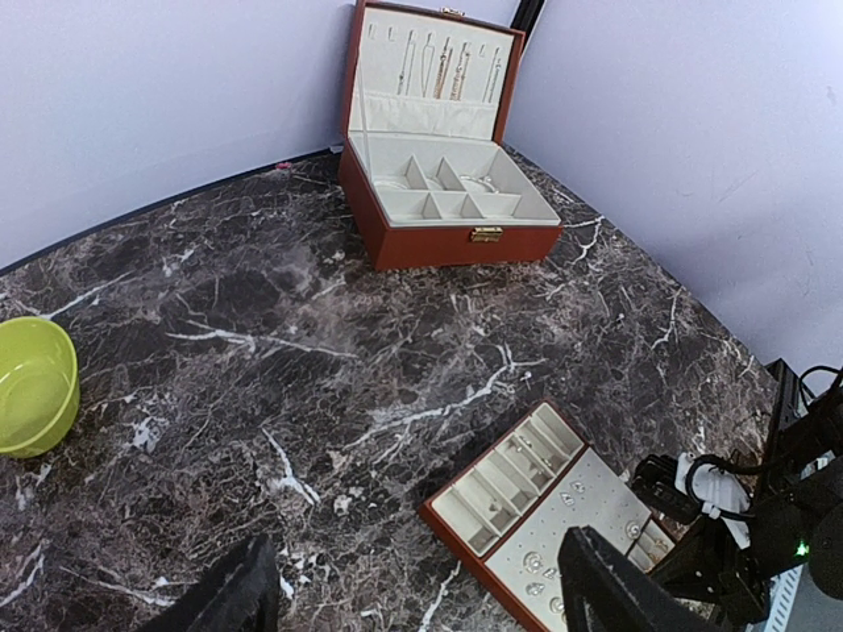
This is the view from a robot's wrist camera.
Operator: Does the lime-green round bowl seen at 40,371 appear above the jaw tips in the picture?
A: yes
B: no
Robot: A
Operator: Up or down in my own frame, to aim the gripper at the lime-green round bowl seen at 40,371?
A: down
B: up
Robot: A
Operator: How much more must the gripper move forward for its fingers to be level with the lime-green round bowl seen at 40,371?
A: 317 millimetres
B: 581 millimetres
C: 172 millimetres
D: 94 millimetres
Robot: C
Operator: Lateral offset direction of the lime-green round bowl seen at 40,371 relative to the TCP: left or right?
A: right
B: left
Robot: B
